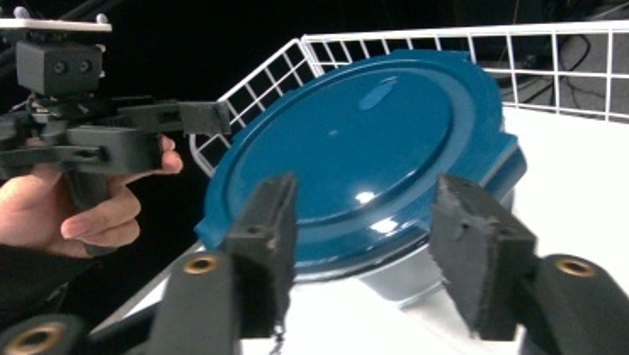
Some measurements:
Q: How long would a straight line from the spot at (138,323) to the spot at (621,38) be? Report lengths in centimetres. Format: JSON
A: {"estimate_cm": 202.7}
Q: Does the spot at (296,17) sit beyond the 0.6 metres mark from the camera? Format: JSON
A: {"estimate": true}
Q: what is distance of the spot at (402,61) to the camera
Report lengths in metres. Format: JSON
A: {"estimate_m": 0.203}
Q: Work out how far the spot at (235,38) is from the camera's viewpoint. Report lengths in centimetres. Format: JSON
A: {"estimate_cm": 119.2}
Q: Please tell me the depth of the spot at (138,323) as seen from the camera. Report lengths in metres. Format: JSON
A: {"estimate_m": 0.065}
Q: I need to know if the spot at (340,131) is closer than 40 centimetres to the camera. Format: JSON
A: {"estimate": true}
